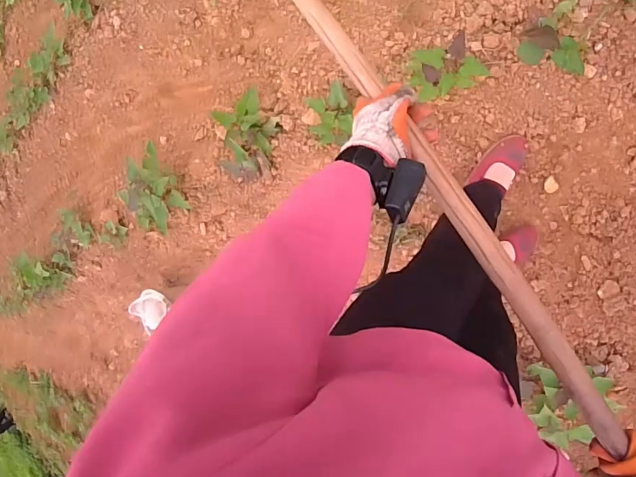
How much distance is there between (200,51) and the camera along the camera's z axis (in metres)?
1.345

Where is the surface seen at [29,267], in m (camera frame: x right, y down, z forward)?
(-1.426, 0.202, 1.878)

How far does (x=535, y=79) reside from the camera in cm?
85.2

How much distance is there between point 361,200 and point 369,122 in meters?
0.117

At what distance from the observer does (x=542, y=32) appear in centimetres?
72.5

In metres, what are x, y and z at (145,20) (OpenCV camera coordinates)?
(-0.611, -0.703, 1.312)

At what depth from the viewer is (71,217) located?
1676 mm

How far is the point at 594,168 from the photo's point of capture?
926 mm

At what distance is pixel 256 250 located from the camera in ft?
1.054

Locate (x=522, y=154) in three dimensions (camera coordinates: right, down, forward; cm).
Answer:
(48.7, -19.1, 97.8)

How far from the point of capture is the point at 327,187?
418 millimetres

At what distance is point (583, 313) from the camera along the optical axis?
98.5 centimetres

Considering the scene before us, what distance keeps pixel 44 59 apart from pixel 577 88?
1.811m

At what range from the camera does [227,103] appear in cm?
127.7
